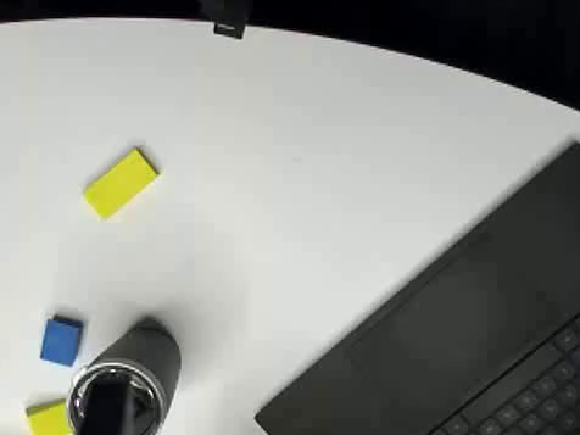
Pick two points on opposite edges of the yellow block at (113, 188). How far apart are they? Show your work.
Physical size ≈ 6.3 cm
Endpoints: (91, 207), (149, 159)
Size in the image = √((149 - 91)² + (207 - 159)²) = 75 px
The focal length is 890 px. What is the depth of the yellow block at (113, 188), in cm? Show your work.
Depth = focal length × physical size / size in the image = 890 × 6.3 / 75 = 74.8 cm
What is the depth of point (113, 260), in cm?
76.1
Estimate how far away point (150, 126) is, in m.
0.733
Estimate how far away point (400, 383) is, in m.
0.756
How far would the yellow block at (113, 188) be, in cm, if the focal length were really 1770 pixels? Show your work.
Depth = focal length × physical size / size in the image = 1770 × 6.3 / 75 = 148.7 cm
